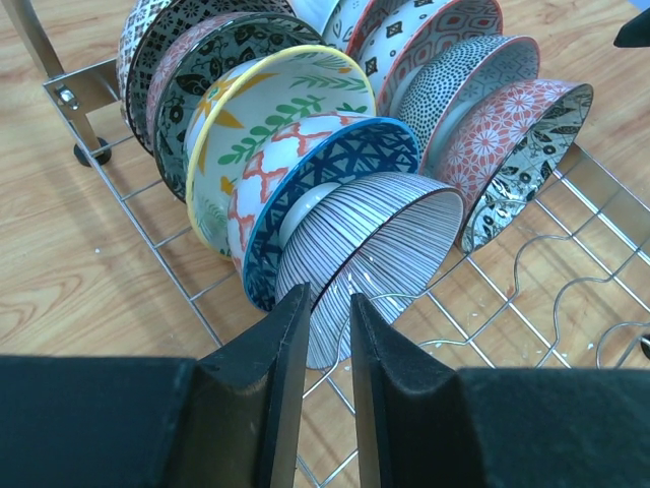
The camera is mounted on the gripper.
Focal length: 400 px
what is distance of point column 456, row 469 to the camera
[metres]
Estimated at 0.036 metres.
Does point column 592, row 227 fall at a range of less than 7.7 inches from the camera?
Nope
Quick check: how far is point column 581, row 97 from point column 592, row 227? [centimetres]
The distance is about 17.5 centimetres.
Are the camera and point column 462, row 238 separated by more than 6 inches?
Yep
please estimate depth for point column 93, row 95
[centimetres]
24.3 centimetres, roughly.
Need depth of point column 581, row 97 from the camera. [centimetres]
Point column 581, row 97 sits about 22.8 centimetres away.
